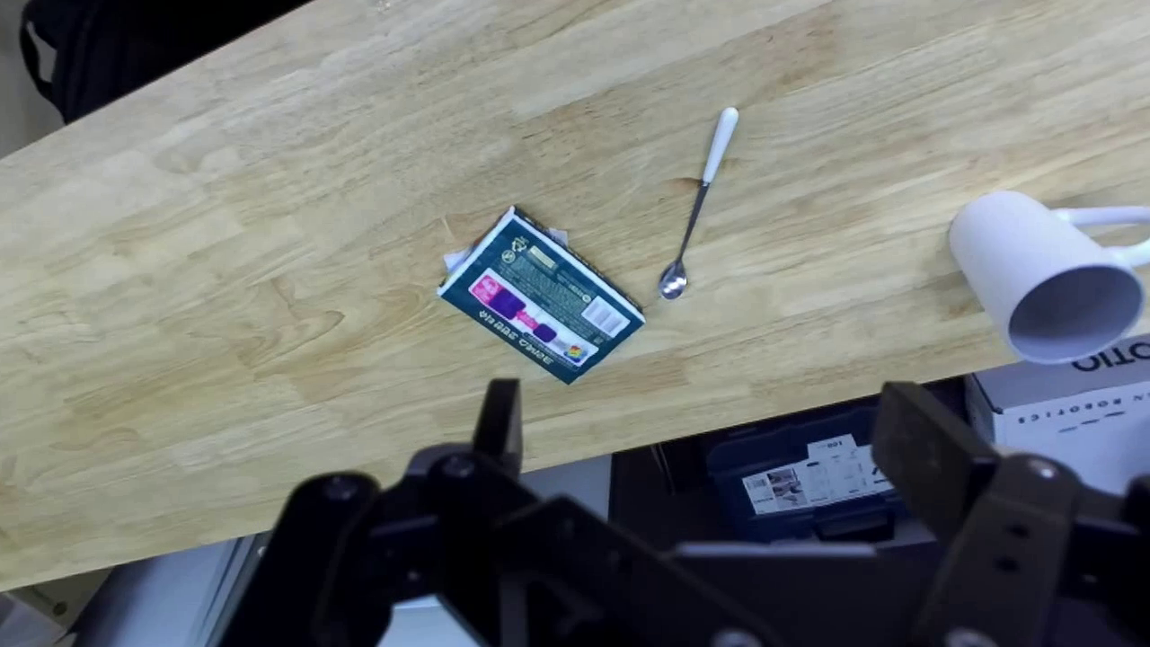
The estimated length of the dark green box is 159 mm.
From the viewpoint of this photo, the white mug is 475 mm away.
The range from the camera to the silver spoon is 553 mm.
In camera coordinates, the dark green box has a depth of 588 mm.
